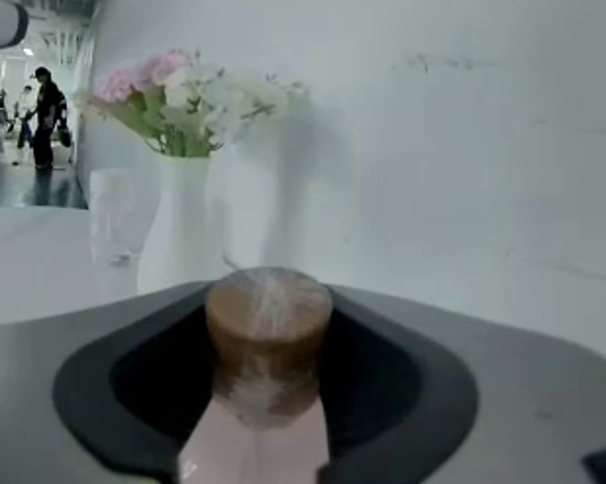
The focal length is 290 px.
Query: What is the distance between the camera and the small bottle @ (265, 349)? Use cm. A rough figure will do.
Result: about 9 centimetres
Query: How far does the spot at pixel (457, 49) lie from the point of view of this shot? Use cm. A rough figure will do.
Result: about 21 centimetres
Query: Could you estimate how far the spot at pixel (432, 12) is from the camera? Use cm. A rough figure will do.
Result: about 21 centimetres
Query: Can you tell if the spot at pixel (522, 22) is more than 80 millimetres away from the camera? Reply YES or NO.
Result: YES
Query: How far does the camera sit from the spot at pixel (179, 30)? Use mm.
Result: about 583 millimetres
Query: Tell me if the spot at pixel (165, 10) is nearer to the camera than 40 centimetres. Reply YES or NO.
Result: NO
